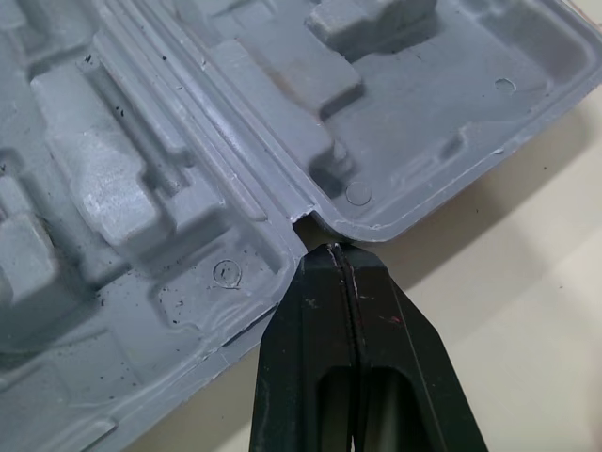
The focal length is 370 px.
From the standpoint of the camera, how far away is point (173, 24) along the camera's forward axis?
12.3 centimetres

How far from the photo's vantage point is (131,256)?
102mm

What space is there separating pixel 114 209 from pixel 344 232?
6.3 cm

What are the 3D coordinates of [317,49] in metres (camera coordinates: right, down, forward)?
(0.005, -0.062, 0.128)

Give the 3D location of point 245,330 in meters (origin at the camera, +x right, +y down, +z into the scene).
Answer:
(-0.013, 0.024, 0.086)

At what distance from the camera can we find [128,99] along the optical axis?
0.12m

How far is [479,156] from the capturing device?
106 millimetres

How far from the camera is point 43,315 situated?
0.10 m

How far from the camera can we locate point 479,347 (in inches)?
4.35

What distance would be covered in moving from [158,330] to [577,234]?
0.14m

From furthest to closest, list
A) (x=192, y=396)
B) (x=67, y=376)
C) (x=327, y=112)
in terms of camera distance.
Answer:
(x=327, y=112) → (x=67, y=376) → (x=192, y=396)

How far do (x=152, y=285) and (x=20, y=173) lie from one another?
0.06 m

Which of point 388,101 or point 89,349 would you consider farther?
point 388,101

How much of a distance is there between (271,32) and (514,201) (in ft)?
0.34

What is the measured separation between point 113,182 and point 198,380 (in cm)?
6.1

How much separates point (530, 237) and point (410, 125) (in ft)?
0.18

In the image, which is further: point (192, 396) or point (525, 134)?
point (525, 134)

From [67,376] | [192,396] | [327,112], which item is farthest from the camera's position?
[327,112]

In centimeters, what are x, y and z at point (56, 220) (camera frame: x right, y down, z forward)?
(-7.4, -0.2, 11.0)

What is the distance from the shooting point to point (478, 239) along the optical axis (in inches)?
4.82

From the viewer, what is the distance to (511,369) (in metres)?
0.11

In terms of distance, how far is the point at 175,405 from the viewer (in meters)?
0.08

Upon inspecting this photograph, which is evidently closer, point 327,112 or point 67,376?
point 67,376
